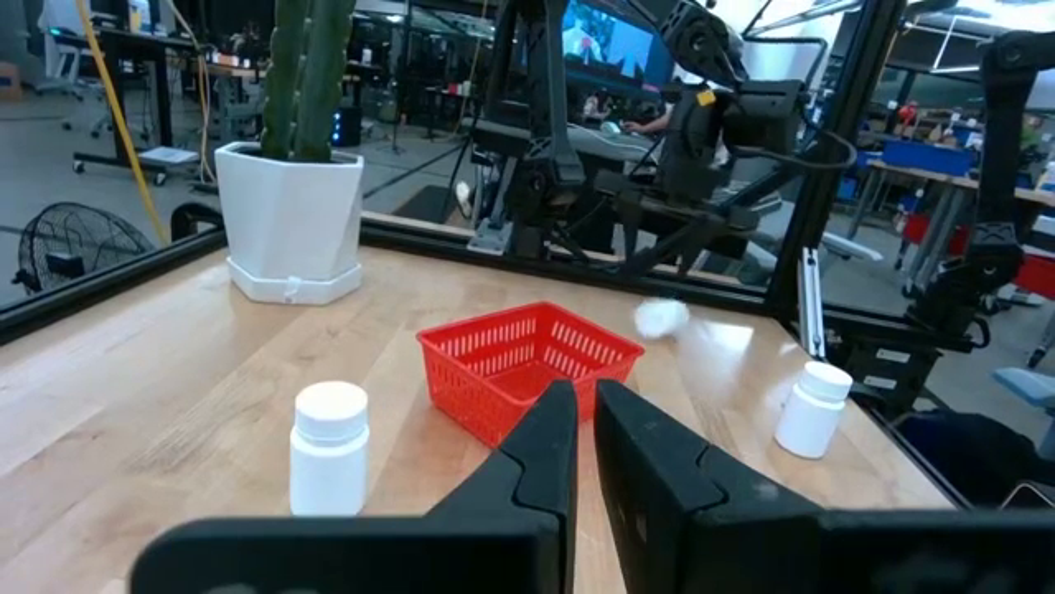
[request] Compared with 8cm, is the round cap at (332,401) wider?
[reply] No
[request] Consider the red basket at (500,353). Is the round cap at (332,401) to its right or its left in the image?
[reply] left
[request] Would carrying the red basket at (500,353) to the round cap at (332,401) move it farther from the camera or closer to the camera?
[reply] closer
